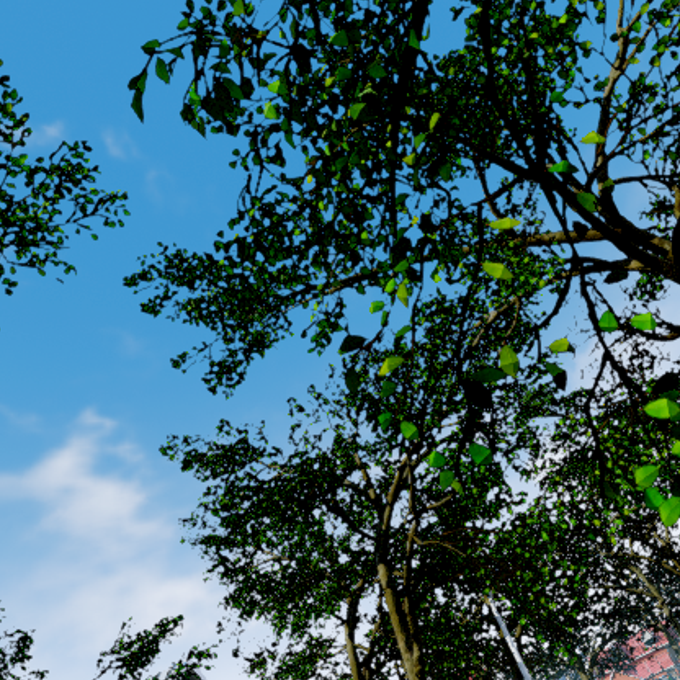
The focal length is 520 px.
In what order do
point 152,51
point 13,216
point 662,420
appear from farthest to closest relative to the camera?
point 13,216, point 152,51, point 662,420

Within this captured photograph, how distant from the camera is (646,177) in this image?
11671 millimetres

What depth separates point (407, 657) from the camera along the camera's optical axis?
45.0 feet

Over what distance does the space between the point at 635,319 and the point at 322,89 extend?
4874mm

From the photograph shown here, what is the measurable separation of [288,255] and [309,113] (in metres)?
4.75

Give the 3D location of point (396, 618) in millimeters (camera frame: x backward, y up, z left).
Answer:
(-14250, -7844, -1624)

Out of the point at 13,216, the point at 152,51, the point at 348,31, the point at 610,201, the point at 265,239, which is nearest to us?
the point at 152,51

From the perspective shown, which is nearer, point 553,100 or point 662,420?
point 662,420

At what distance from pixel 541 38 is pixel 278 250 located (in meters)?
3.54

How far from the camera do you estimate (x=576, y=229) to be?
8.30 feet

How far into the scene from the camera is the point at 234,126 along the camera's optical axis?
583cm

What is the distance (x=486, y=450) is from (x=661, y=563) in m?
33.8

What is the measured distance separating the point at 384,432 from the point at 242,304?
4.88m

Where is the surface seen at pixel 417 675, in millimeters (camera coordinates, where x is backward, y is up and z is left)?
(-13392, -8950, -2100)

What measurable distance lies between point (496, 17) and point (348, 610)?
2269cm

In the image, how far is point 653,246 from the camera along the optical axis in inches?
408

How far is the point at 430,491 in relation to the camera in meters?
17.4

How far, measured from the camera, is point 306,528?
1465 centimetres

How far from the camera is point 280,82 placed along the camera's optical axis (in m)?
2.65

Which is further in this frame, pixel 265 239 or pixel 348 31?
pixel 265 239

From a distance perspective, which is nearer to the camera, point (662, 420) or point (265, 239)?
point (662, 420)

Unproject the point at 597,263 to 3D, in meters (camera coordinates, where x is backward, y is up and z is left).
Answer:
(-11.63, 1.71, -5.87)

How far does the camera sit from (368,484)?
1778 cm
